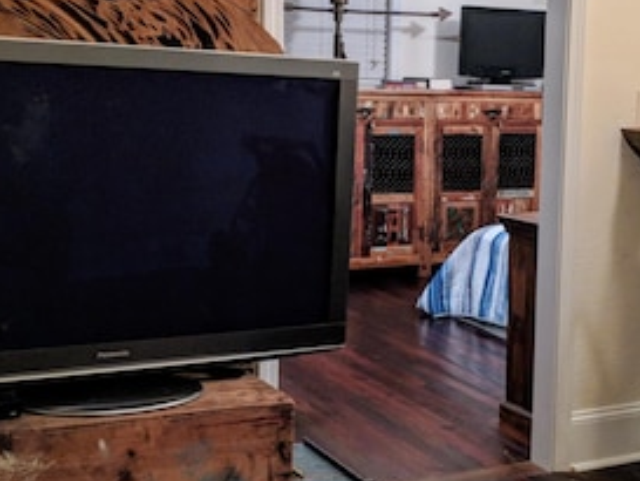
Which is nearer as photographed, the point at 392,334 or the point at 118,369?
the point at 118,369

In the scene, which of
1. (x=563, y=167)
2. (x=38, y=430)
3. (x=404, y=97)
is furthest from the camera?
(x=404, y=97)

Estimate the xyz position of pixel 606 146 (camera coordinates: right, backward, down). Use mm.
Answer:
(877, -3515, -287)

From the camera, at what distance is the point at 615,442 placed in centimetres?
367

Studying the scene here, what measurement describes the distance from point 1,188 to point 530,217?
7.18 feet

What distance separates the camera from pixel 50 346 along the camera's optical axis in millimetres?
2487

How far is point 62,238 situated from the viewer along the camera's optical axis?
8.12ft

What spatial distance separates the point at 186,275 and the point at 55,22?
0.70m

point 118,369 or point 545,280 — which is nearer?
point 118,369

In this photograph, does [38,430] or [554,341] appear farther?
[554,341]

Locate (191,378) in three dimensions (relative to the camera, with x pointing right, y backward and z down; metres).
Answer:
(-0.28, -2.68, 0.31)

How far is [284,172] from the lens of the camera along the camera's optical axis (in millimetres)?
2648

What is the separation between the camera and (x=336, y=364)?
484cm

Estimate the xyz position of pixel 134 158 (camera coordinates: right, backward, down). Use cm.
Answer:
(-38, -250, -17)

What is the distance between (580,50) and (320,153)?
1144 mm

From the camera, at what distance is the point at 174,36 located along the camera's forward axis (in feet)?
9.61

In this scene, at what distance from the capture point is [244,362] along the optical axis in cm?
276

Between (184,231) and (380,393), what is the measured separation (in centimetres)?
203

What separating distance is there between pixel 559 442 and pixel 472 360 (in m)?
1.37

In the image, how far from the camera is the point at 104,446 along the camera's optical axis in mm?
2435

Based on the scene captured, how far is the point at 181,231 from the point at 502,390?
2239 millimetres

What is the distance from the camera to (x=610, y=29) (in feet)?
11.4

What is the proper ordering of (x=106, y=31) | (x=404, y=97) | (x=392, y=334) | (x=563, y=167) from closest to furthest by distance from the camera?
1. (x=106, y=31)
2. (x=563, y=167)
3. (x=392, y=334)
4. (x=404, y=97)
